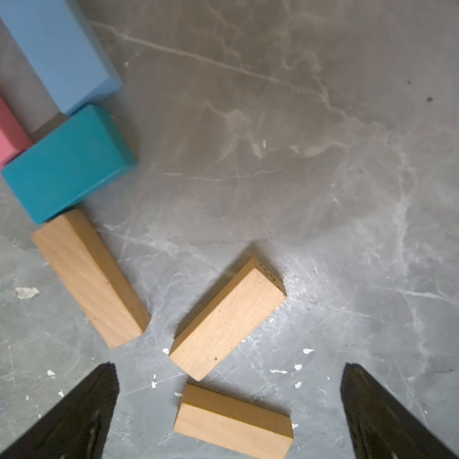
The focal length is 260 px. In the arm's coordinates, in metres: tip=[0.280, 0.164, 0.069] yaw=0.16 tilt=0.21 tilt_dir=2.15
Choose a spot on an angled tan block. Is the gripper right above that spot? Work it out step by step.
Angled tan block: at (227, 321)
Spot straight below the gripper: (232, 304)
Gap right in the picture ≈ -0.003 m
Gap up in the picture ≈ -0.011 m
Picture right, in the arm's axes = (cos(yaw), sin(yaw)) = (cos(0.16), sin(0.16)) = (0.987, 0.159)
Picture up, in the arm's axes = (-sin(yaw), cos(yaw)) = (-0.159, 0.987)
Move = gap right × picture right + gap up × picture up = -0.003 × (0.987, 0.159) + (-0.011) × (-0.159, 0.987) = (-0.001, -0.011) m
Target = tip + move = (0.280, 0.164) + (-0.001, -0.011) = (0.279, 0.153) m
Length of the move = √((-0.001)² + (-0.011)²) = 0.011 m
Lined up (within 0.02 m)? 0.011 < 0.02, so yes
